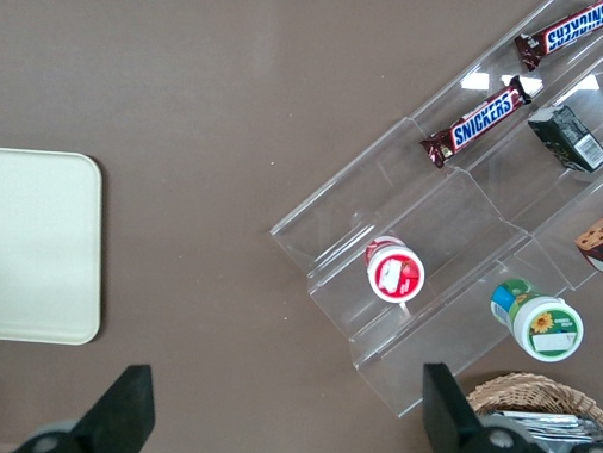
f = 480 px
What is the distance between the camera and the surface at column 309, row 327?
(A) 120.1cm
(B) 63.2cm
(B) 63.2cm
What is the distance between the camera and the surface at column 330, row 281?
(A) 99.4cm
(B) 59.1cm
(B) 59.1cm
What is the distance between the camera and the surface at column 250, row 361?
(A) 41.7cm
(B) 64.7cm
(B) 64.7cm
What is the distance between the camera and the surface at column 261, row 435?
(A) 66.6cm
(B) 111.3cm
(A) 66.6cm
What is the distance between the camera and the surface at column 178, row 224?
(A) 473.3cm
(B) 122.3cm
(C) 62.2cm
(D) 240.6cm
(C) 62.2cm
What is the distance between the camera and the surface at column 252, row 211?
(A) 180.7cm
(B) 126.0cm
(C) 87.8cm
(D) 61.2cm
(D) 61.2cm
